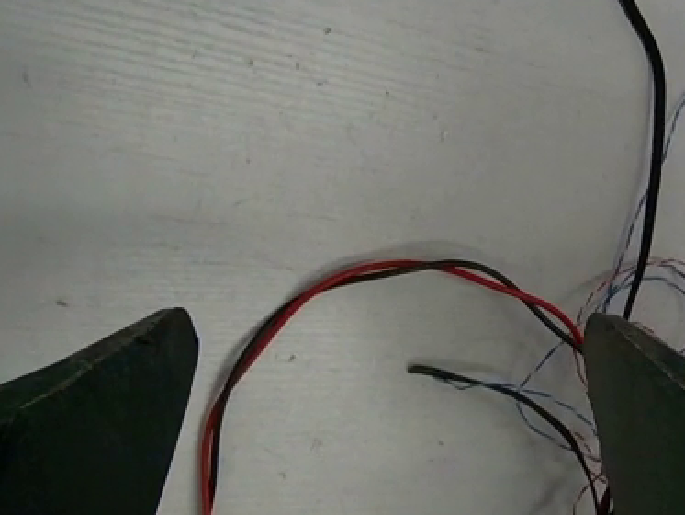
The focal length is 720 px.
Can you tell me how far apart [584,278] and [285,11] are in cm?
20.4

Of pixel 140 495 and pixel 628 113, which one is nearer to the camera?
pixel 140 495

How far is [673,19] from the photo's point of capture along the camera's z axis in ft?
1.17

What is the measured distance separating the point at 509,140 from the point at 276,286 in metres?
0.13

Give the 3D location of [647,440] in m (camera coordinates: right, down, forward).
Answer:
(0.047, 0.028, 0.107)

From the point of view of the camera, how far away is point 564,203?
356 millimetres

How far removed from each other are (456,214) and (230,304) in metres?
0.11

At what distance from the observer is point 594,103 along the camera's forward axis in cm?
34.9

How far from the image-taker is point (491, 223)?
0.34m

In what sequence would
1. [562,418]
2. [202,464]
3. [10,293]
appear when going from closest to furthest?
1. [10,293]
2. [202,464]
3. [562,418]

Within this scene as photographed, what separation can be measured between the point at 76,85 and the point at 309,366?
147 mm

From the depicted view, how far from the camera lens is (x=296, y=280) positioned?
31.1 centimetres

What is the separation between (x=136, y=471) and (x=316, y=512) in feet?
0.75

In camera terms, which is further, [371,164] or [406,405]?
[406,405]

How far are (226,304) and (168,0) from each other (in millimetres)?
119

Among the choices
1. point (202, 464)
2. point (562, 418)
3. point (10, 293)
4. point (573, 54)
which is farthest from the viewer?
point (562, 418)

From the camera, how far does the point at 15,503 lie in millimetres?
91

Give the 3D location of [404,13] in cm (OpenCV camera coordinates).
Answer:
(2.7, -10.3, 30.3)

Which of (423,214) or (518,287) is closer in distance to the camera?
(423,214)

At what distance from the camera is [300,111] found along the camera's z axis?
296mm

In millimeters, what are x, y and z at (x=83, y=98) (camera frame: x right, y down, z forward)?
(-92, -57, 266)

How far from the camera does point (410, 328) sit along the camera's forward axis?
0.34 meters

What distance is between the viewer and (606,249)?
37.2 centimetres
